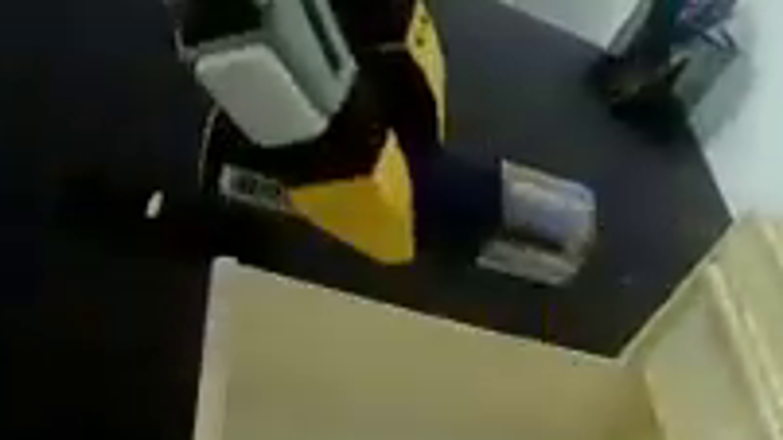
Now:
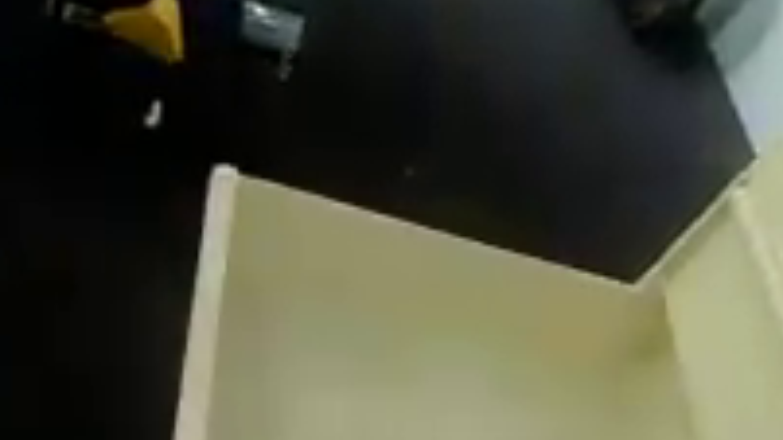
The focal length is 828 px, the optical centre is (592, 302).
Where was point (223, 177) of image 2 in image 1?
[224, 267]
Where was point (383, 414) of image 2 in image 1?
out of view
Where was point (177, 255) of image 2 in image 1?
[179, 340]
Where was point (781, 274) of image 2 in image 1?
[750, 343]
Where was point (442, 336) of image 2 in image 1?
[433, 414]
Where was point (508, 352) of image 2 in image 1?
[496, 427]
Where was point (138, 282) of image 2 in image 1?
[143, 366]
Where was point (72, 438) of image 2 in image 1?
out of view
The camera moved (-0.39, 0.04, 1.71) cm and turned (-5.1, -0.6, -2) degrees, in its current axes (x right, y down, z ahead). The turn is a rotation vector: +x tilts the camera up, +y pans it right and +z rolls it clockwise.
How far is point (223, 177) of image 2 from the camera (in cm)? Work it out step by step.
In image 1: (224, 267)
Lens distortion: too large to triangulate
Depth ≈ 23.8 cm
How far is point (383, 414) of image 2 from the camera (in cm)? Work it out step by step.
In image 1: out of view, so can't triangulate
Depth ≈ 28.7 cm
